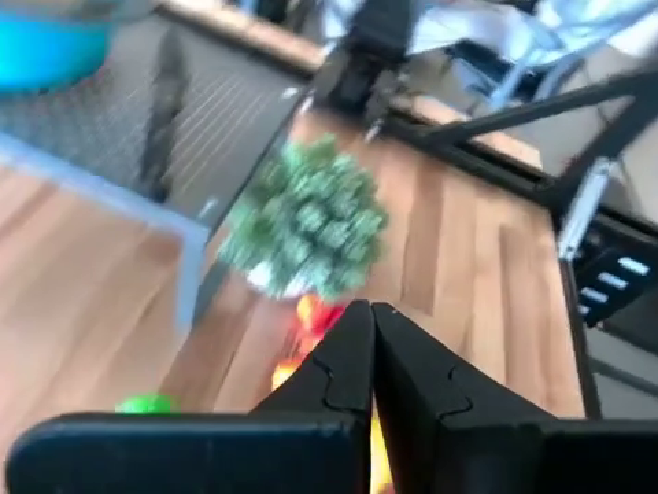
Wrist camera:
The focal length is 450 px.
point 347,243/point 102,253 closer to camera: point 347,243
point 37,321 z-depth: 0.342 meters
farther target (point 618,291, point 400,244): point 618,291
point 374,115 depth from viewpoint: 0.663 meters
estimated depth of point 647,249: 0.703 meters
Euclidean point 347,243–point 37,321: 0.249 meters
